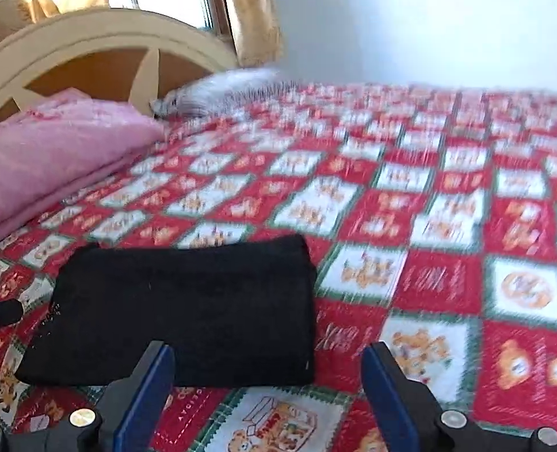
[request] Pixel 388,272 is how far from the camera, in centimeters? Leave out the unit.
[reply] 33.1
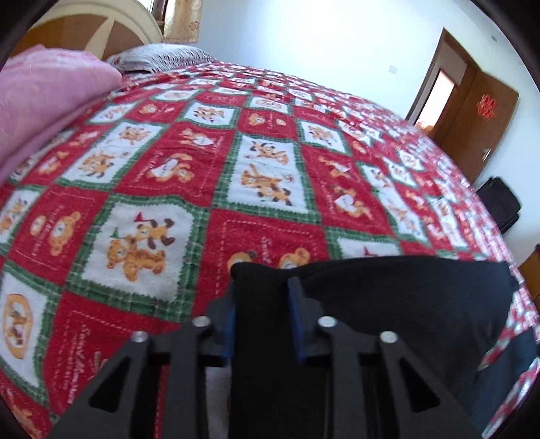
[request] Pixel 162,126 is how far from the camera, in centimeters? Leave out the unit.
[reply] 23.5
